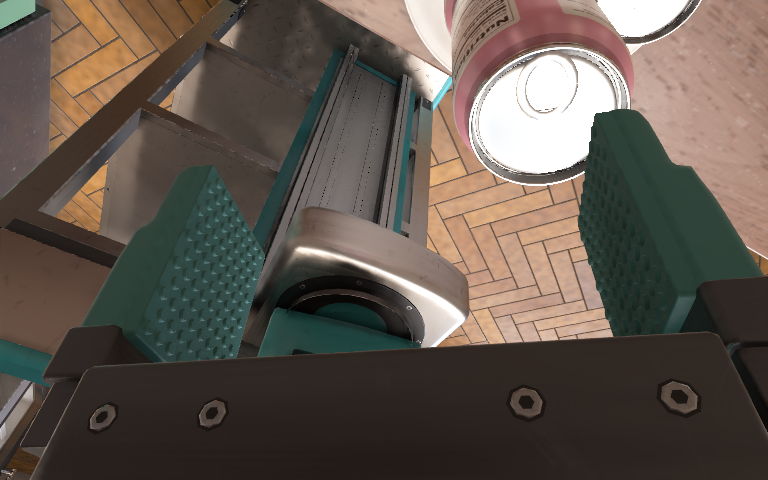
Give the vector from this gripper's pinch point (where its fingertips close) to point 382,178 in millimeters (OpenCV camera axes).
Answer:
(-8, -96, 707)

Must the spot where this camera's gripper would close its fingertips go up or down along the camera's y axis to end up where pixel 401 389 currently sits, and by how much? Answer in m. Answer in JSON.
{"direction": "down", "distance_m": 0.033}

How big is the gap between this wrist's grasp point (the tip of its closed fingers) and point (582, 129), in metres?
0.083

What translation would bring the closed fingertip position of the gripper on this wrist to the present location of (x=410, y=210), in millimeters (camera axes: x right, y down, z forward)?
(43, -41, 723)

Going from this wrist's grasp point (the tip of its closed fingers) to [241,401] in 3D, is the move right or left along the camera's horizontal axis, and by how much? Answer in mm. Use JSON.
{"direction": "left", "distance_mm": 26}

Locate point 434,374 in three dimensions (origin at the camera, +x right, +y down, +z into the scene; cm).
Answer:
(0.7, 1.8, 6.5)

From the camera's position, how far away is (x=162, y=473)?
0.206 ft

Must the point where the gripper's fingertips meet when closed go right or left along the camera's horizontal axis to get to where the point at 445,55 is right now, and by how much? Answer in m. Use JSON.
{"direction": "right", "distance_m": 0.043}

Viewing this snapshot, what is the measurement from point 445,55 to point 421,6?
4.1 cm

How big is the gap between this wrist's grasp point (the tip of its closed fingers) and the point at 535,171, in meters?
0.078

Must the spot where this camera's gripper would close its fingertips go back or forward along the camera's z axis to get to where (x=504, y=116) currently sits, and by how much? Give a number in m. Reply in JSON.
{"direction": "forward", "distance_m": 0.040}

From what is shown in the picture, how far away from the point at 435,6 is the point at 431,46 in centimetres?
2.8

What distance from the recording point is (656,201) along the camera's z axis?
8.7 centimetres

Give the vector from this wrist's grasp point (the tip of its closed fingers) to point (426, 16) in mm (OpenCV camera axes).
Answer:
(27, -156, 225)

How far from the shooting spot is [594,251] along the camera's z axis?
0.392ft

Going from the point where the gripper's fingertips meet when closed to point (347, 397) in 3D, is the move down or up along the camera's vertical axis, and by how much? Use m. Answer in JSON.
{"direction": "down", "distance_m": 0.034}

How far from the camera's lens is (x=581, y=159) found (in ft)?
0.590

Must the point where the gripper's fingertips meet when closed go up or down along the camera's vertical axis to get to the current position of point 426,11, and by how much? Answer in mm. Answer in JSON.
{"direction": "up", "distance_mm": 159}

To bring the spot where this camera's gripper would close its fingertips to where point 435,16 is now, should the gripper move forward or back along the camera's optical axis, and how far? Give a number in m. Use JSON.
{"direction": "forward", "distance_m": 0.227}
